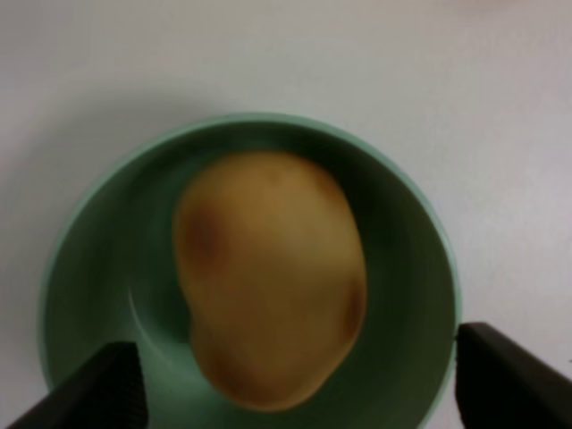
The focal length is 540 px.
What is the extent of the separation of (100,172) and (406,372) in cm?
12.6

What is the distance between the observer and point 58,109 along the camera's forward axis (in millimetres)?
191

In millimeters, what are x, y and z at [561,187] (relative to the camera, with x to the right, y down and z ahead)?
(110, -10, 218)

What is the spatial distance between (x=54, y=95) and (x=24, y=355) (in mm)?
93

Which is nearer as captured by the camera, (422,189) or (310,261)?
(310,261)

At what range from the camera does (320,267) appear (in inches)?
6.03

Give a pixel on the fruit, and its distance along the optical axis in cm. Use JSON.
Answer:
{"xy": [268, 277], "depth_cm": 15.0}

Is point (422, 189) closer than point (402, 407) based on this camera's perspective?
No

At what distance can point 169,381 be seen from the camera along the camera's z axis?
0.195 m

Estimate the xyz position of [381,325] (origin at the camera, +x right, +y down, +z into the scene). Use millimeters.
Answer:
(34, 41, 194)

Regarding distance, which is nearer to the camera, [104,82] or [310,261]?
[310,261]

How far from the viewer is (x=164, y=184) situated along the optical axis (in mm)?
189

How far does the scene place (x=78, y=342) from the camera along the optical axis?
16.3 cm

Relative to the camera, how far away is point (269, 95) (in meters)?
0.200

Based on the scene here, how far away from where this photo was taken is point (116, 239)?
184mm

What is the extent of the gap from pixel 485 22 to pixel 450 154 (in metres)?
0.050

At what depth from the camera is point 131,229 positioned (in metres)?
0.189

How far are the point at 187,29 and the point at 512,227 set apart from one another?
146 millimetres
